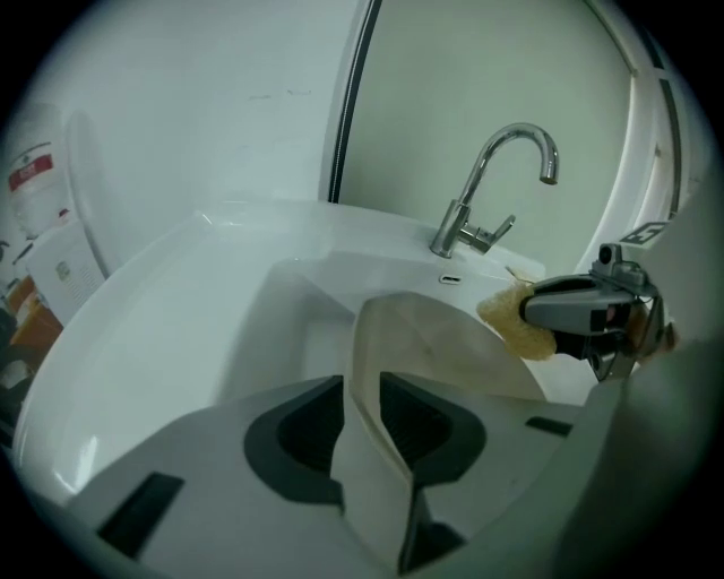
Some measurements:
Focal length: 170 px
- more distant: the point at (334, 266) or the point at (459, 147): point at (459, 147)
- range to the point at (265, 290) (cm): 18.6
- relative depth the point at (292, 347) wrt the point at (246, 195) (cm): -4.3
